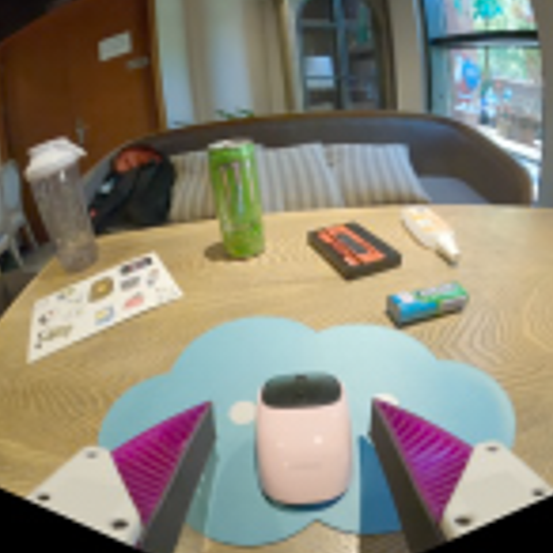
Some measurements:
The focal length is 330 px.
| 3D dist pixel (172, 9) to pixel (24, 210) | 243cm |
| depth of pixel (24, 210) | 264cm |
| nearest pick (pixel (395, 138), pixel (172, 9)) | pixel (395, 138) |
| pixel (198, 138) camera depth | 143cm |
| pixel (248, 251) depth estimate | 44cm |
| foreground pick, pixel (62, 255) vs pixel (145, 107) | pixel (62, 255) |
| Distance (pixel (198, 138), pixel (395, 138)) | 91cm |
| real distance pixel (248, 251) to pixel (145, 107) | 276cm |
